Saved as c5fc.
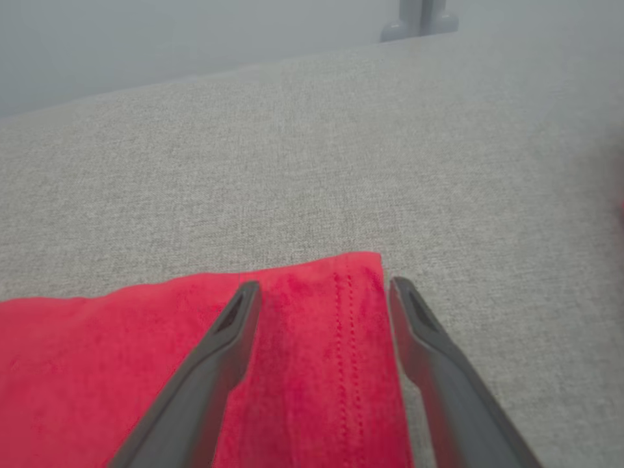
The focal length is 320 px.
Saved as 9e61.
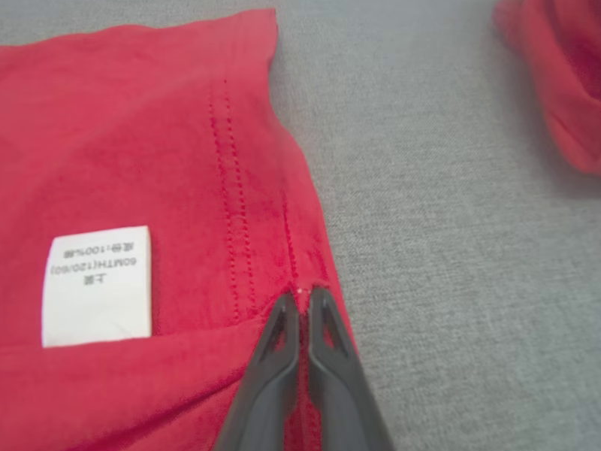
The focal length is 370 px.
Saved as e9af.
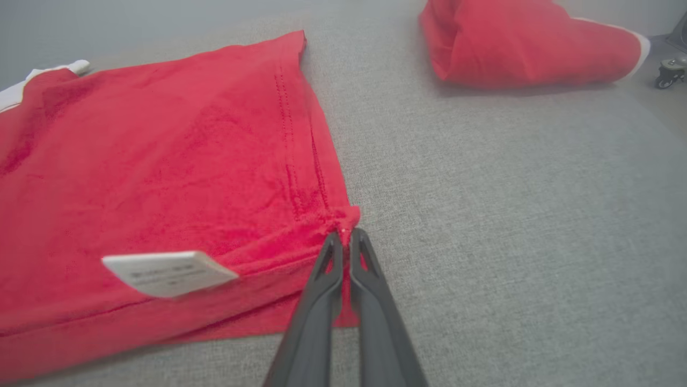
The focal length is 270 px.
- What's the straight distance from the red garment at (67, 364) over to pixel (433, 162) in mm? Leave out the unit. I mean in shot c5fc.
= 159
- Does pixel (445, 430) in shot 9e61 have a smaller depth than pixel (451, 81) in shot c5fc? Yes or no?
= Yes.
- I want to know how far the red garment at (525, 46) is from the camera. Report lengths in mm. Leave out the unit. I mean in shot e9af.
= 168
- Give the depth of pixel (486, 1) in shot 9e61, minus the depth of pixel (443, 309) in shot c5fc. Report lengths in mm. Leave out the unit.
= 102
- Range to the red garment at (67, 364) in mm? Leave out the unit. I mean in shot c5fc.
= 107
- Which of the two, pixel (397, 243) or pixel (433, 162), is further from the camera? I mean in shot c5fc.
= pixel (433, 162)
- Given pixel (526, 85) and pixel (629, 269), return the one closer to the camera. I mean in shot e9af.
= pixel (629, 269)
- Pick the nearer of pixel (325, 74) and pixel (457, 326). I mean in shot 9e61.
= pixel (457, 326)
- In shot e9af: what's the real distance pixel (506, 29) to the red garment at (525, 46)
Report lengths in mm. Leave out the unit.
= 18
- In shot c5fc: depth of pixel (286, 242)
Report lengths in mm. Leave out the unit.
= 128
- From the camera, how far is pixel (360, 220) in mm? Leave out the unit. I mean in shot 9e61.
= 120
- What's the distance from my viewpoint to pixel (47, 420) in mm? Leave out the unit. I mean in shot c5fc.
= 98
